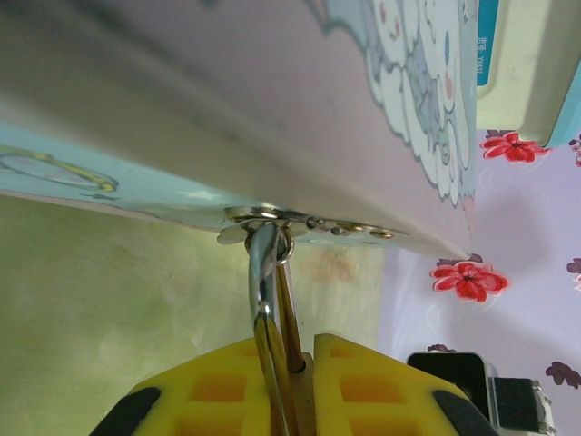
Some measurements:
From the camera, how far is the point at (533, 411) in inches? around 6.6 in
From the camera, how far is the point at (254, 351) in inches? around 3.1 in
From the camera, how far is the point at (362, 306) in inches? around 17.5 in
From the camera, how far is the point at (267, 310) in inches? around 2.4 in
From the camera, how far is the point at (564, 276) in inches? around 22.3 in
